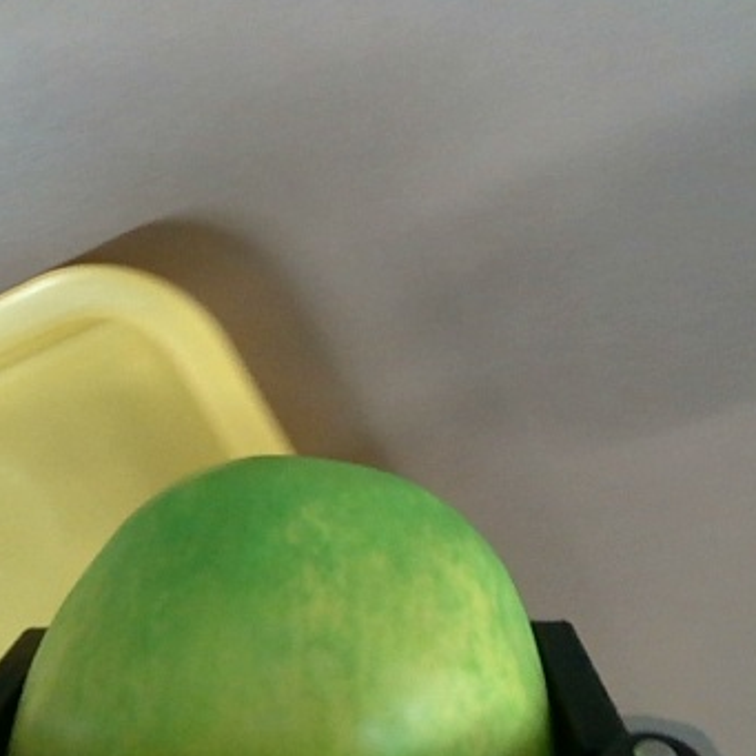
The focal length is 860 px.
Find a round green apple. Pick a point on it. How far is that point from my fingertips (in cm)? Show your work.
Where the fingertips would meet: at (299, 646), depth ≈ 16.4 cm
Round green apple: at (289, 672), depth ≈ 10.7 cm
Ahead = object depth - fingertip depth = 10.7 - 16.4 = -5.7 cm
Right of the fingertips ≈ 0.3 cm
Down from the fingertips ≈ -1.7 cm
Distance = √(ahead² + right² + down²) = √((-5.7)² + 0.3² + (-1.7)²) = 6.0 cm
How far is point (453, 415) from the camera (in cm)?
26.3
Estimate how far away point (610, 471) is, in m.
0.27
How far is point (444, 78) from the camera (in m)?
0.23
